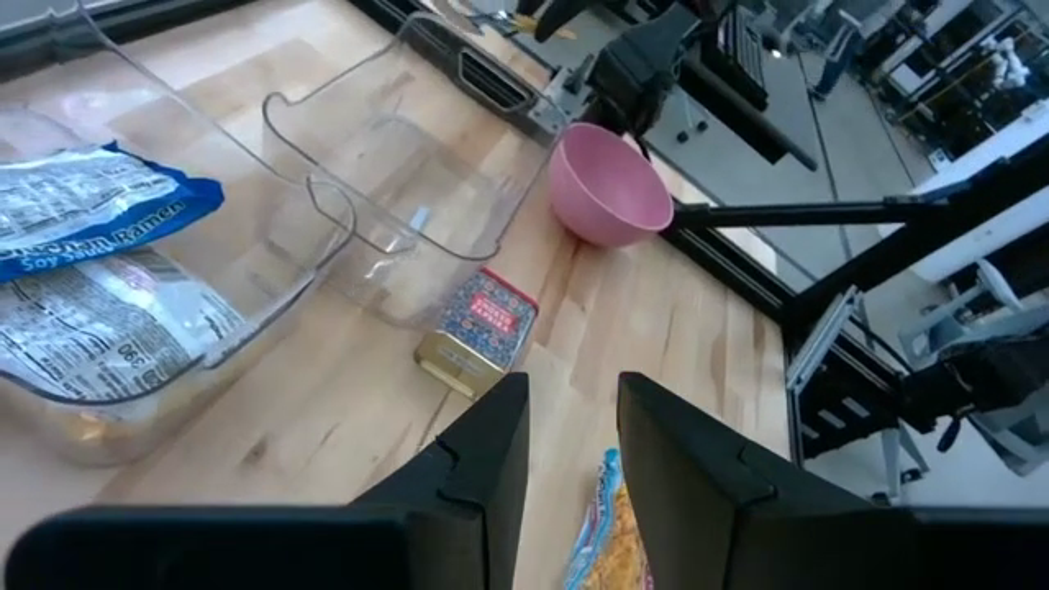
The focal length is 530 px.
The packet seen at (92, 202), as compared with the small patterned box seen at (467, 353), is found further to the left in the image.
In image terms, the vertical direction the small patterned box seen at (467, 353) must move to reach the packet is up.
